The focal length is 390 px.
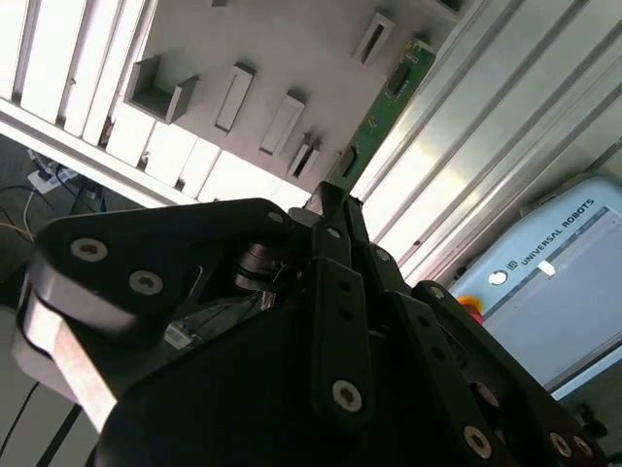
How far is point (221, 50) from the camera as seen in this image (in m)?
0.308

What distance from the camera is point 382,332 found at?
100 millimetres

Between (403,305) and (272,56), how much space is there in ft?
0.881

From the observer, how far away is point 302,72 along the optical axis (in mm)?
313

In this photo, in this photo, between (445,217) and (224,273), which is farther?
(445,217)

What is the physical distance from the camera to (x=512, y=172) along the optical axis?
35.8 centimetres

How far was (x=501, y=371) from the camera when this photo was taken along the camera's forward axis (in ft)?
0.324

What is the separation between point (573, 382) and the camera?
455mm

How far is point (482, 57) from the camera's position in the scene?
1.012 ft

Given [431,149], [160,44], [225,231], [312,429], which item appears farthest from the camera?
[431,149]

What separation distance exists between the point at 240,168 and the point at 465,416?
1.076ft

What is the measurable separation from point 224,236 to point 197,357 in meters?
0.038

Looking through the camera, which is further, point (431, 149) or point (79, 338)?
point (431, 149)

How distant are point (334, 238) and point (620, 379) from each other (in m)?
2.241

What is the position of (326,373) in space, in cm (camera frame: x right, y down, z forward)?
(0.3, 2.5, 6.7)

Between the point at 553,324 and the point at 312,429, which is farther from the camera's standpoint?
the point at 553,324

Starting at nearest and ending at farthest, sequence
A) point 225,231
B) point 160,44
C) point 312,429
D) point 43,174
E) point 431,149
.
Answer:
point 312,429 < point 225,231 < point 160,44 < point 431,149 < point 43,174

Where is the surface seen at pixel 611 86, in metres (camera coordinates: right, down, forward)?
(0.250, -0.119, 0.315)

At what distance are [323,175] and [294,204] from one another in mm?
47

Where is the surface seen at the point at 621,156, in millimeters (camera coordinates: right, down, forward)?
(283, -67, 345)

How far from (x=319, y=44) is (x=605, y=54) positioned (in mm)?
228

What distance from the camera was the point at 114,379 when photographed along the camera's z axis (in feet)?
0.219

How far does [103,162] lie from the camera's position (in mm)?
372
